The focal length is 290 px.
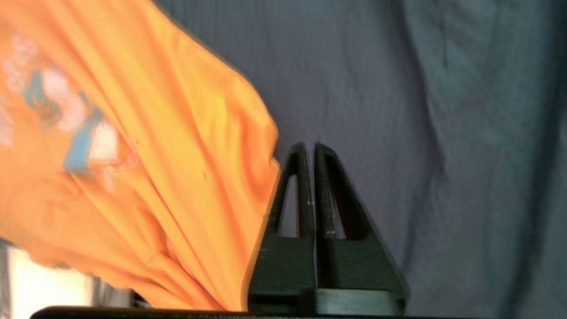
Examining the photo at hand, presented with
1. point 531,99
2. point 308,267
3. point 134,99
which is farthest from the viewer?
point 134,99

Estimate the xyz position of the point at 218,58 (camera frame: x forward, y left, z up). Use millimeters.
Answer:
(233, 55, 85)

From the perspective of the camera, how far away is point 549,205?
0.170 metres

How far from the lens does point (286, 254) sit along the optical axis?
0.077 meters

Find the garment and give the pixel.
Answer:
(141, 146)

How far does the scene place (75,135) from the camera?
0.251 metres

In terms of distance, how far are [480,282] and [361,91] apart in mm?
152

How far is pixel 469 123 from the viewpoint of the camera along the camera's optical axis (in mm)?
181

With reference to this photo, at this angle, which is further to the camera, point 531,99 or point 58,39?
point 58,39

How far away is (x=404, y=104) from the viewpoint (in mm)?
199

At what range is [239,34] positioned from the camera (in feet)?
0.750

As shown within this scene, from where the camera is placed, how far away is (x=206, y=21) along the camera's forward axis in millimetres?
234

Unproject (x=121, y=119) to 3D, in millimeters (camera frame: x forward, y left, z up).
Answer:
(238, 138, 35)

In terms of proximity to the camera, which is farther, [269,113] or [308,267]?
[269,113]

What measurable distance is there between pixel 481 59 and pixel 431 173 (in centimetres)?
7.7

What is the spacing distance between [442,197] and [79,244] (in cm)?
31.9

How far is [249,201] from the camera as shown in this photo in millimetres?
211

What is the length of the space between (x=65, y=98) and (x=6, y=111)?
0.070m
